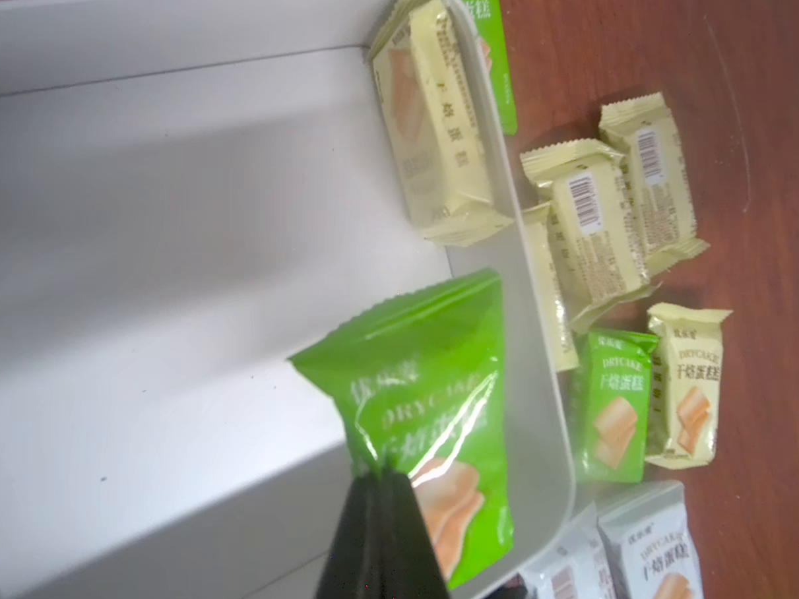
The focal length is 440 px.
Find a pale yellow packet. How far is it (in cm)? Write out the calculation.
Position in the image: (636, 123)
Edge pixels: (628, 100), (684, 259)
Apparent size = sqrt((684 - 628)^2 + (259 - 100)^2) = 169 px
Actual size: about 8.6 cm
Depth = focal length * actual size / apparent size = 440 * 8.6 / 169 = 22.4 cm
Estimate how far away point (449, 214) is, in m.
0.158
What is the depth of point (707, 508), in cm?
25.9
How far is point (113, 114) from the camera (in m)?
0.156
